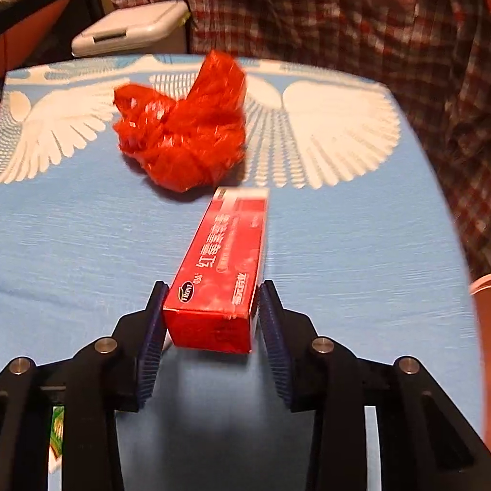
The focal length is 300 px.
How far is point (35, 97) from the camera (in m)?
0.303
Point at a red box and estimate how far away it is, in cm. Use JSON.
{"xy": [221, 279], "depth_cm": 11.6}
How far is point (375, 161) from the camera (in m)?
0.224
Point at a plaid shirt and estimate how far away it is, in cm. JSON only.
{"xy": [381, 14], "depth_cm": 34.9}
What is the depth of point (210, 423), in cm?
12.4
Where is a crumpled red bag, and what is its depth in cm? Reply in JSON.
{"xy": [185, 134], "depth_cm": 18.8}
